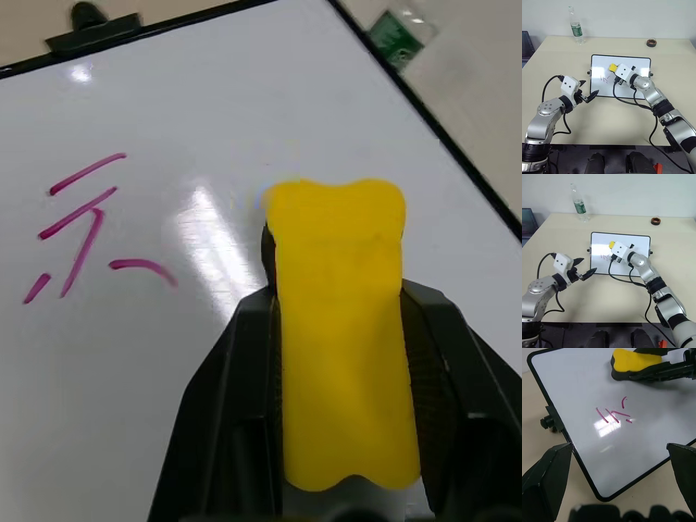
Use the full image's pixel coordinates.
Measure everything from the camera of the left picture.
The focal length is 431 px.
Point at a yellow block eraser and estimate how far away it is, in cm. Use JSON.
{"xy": [340, 348], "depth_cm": 8.5}
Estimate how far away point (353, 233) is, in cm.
9.6
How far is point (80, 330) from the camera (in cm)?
10.3
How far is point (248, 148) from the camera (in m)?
0.12
